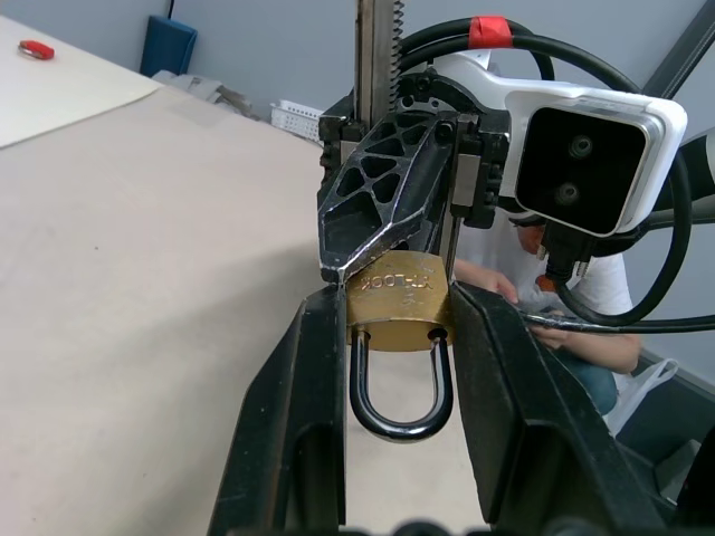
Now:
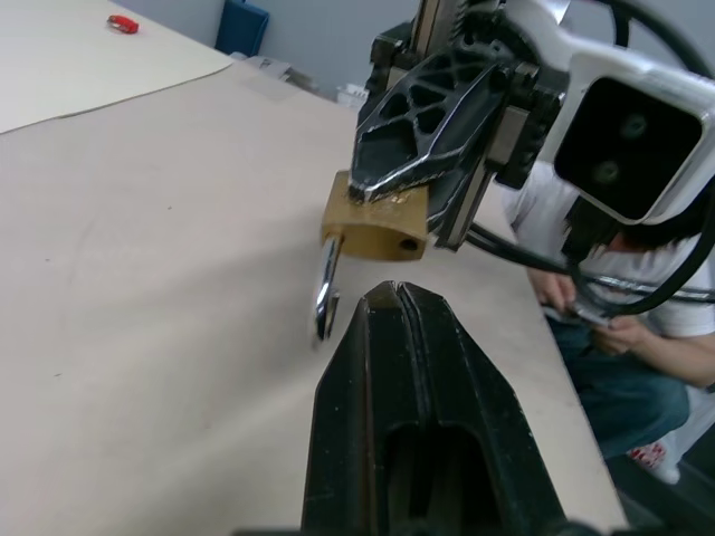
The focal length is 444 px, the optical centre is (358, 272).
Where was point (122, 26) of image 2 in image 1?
[35, 52]
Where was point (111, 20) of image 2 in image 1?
[22, 46]
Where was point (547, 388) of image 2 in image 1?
hidden
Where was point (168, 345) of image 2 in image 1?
[98, 397]
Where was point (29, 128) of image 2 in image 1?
out of view
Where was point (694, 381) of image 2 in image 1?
[619, 368]
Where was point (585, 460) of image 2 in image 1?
hidden
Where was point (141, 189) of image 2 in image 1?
[63, 231]
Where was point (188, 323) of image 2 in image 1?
[118, 371]
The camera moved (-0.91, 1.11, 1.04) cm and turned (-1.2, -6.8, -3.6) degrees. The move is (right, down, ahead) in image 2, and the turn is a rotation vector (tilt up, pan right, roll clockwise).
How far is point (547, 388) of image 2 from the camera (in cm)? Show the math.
Match in image 1: hidden, so can't triangulate
Estimated depth ≈ 27.5 cm
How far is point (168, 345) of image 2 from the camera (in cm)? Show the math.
Match in image 1: (98, 397)
Lens distortion: small
Without the rotation = (98, 397) rotated by (1.2, 6.8, 3.6) degrees = (159, 366)
Shift in y = 366 − 345 = 21 px
Pixels from centre = 366 − 272 = 94 px
Depth = (focal length × move down − pixels from centre × move ahead) ÷ shift = (444 × 1.11 − 94 × 1.04) ÷ 21 = (492.84 − 97.76) ÷ 21 = 395.08 ÷ 21 = 18.8 cm
